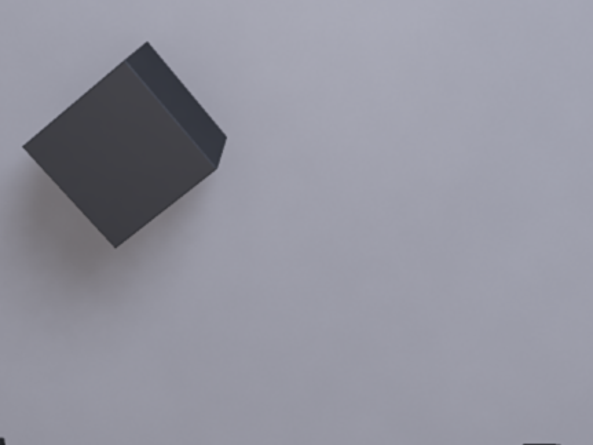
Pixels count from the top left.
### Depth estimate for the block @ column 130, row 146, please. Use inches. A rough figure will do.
6 inches

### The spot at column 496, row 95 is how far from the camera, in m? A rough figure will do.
0.18 meters

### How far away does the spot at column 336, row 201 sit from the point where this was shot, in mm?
187 millimeters

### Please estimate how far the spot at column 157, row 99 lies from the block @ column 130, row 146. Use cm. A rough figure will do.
1 centimeter

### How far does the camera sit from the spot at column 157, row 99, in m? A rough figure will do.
0.15 meters

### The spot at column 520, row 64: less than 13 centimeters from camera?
no

